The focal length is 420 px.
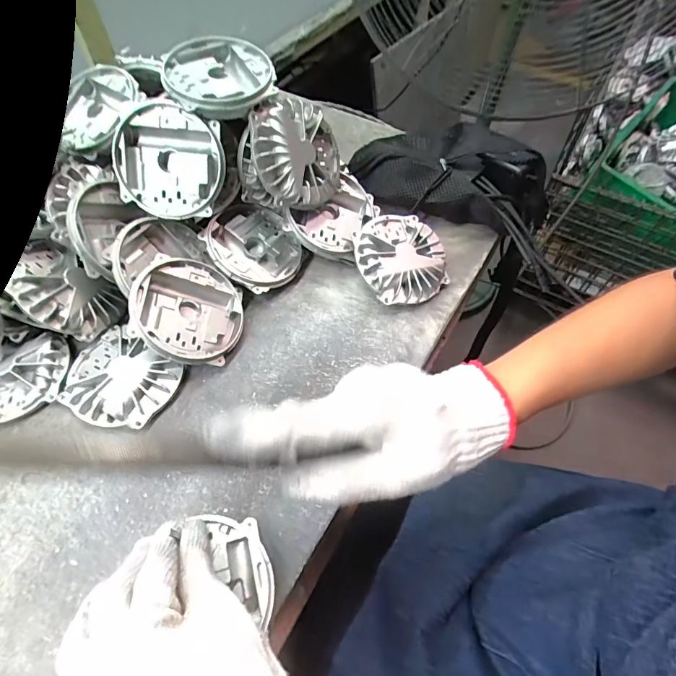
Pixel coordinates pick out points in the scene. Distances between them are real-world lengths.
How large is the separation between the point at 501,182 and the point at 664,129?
3.674 feet

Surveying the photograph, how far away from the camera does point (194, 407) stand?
1.350 ft

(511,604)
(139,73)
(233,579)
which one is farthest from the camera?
(139,73)

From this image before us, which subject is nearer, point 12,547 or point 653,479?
point 12,547

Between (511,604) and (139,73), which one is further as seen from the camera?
(139,73)

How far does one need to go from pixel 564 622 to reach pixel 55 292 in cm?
54.4

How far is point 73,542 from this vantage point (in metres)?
0.345

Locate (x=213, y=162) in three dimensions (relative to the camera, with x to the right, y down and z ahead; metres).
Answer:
(-0.130, -0.184, 0.441)

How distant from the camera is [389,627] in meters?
0.426

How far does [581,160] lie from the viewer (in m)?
1.512

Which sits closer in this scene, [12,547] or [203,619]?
[203,619]

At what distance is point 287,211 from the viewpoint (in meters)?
0.462

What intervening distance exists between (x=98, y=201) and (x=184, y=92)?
137mm

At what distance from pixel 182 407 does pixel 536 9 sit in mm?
885

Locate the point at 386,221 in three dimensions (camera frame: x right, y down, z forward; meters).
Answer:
(0.057, -0.138, 0.500)

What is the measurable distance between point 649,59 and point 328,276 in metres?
1.800

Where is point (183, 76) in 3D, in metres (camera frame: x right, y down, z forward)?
(-0.154, -0.260, 0.420)

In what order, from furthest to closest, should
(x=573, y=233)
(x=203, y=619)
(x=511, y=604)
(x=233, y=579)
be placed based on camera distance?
1. (x=573, y=233)
2. (x=511, y=604)
3. (x=233, y=579)
4. (x=203, y=619)

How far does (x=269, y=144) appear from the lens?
42.4 cm

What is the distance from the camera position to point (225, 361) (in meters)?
0.432

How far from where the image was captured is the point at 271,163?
0.429 metres

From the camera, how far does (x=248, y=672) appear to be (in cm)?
25.3

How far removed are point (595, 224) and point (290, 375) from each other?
113.6 cm
